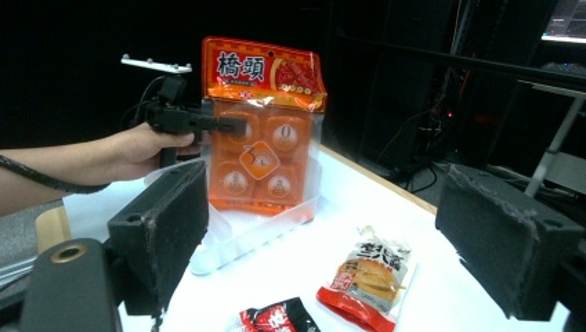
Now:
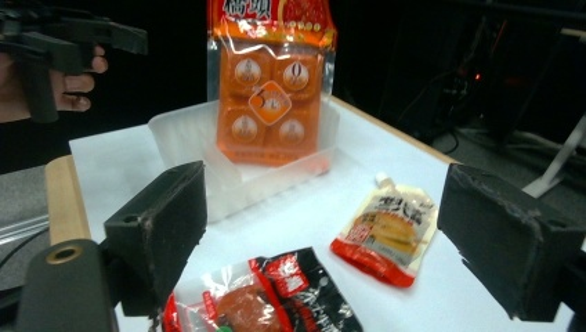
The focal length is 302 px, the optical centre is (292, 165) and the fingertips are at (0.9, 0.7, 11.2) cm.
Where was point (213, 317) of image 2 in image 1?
out of view
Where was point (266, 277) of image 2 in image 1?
[256, 328]
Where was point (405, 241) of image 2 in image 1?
[385, 287]
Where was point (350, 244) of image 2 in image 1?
[335, 292]
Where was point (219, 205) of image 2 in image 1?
[211, 258]
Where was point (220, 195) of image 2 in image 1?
[212, 249]
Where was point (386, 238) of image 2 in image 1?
[368, 285]
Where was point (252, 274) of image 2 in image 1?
[243, 326]
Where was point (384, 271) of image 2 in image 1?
[367, 319]
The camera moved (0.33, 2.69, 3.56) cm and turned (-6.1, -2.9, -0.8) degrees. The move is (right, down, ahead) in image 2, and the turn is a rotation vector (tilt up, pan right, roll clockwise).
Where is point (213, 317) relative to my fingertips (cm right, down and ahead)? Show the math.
Same point in image 1: out of view, so can't triangulate
Depth by eye: about 25.2 cm
Right of the camera = (x - centre x) * depth / focal length = (213 - 292) * 25.2 / 302 = -6.6 cm
Down from the camera = (y - centre y) * depth / focal length = (317 - 165) * 25.2 / 302 = 12.7 cm
From the fingertips = (right, down, depth) - fingertips = (-6.6, 12.7, 25.2) - (0.9, 0.7, 11.2) = (-7.5, 12.0, 14.0) cm
Between the fingers? no
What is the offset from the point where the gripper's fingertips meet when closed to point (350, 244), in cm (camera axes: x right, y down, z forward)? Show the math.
Same point in image 1: (335, 292)
Lens distortion: small, but the parallax is too slight for a reliable depth
Depth by eye: about 33.5 cm
Right of the camera = (x - centre x) * depth / focal length = (350 - 292) * 33.5 / 302 = 6.4 cm
Down from the camera = (y - centre y) * depth / focal length = (244 - 165) * 33.5 / 302 = 8.8 cm
From the fingertips = (right, down, depth) - fingertips = (6.4, 8.8, 33.5) - (0.9, 0.7, 11.2) = (5.5, 8.1, 22.3) cm
Between the fingers? no
